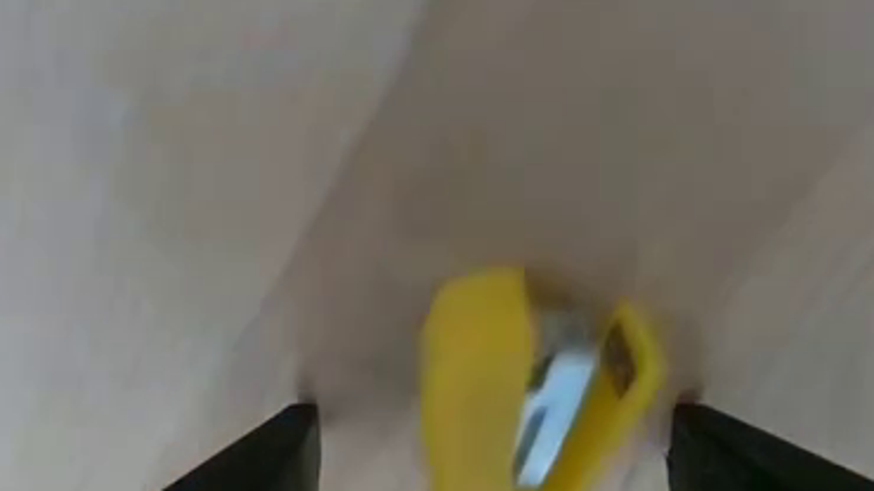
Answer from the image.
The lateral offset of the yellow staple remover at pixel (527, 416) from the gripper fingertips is 0.4 cm to the right.
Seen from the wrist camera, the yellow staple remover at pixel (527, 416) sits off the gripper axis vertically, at 0.8 cm up.
